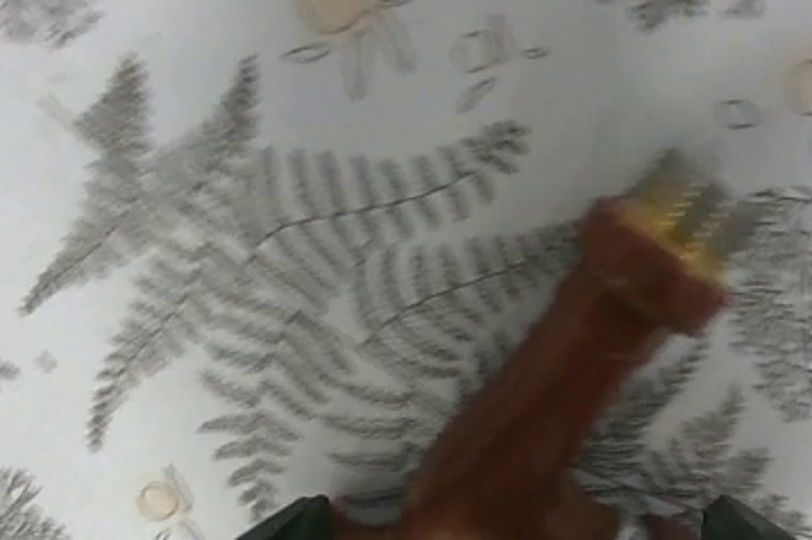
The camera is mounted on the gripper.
hand lateral shift for the red-brown faucet (inches):
left 0.1
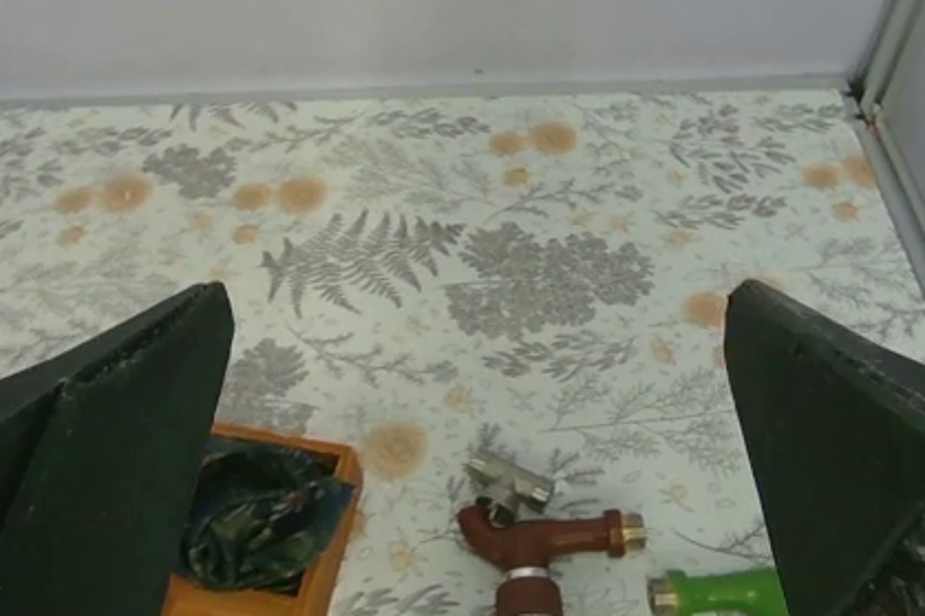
hand lateral shift for the red-brown faucet (inches):
right 0.8
